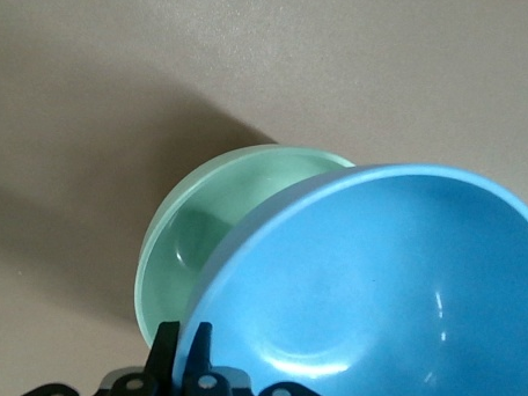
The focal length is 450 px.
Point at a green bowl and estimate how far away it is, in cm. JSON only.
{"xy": [225, 188], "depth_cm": 23.5}
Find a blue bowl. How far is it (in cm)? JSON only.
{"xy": [400, 290], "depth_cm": 18.5}
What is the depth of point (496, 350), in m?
0.168
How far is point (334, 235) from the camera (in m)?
0.175
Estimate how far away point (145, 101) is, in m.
0.228
